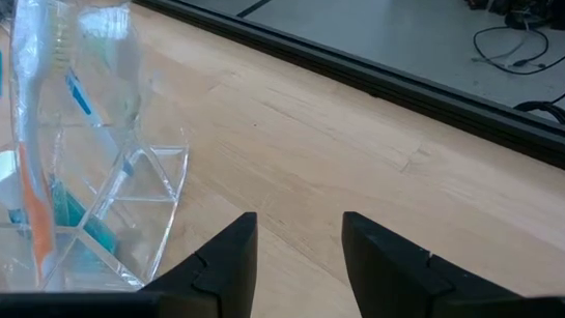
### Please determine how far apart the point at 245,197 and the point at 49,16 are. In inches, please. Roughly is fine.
6

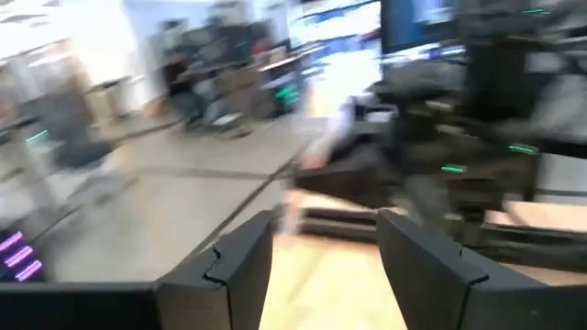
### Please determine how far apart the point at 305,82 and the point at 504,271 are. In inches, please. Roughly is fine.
195

